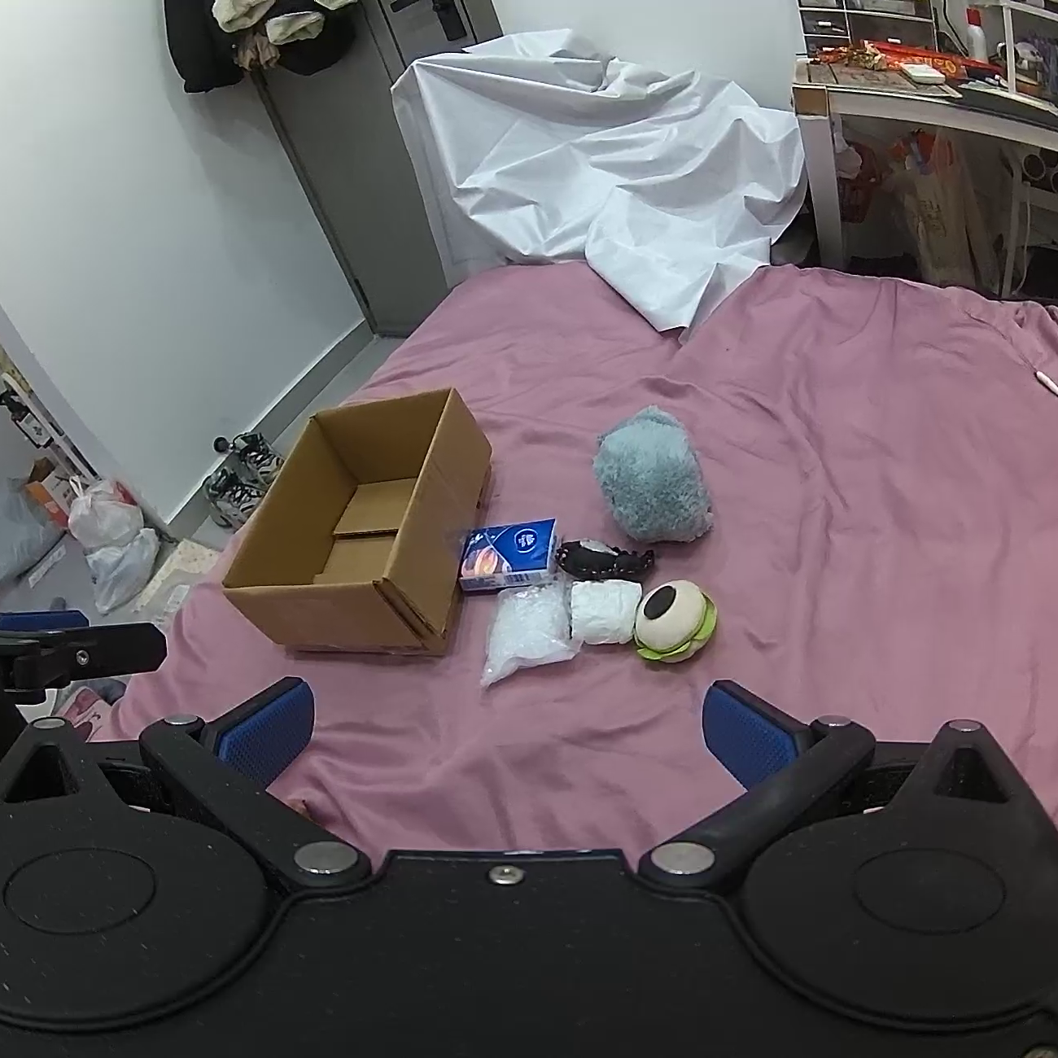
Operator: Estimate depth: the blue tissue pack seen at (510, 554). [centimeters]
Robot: 45.1 centimeters from the camera.
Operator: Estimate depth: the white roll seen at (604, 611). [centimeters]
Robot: 37.9 centimeters from the camera.
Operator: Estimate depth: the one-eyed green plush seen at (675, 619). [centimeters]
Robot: 34.7 centimeters from the camera.
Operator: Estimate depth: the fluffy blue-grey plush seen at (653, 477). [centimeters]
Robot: 38.5 centimeters from the camera.
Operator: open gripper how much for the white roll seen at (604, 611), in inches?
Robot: Roughly 1.6 inches.
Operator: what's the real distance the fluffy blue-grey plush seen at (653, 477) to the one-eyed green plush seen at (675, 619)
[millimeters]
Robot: Best guess: 95 millimeters.
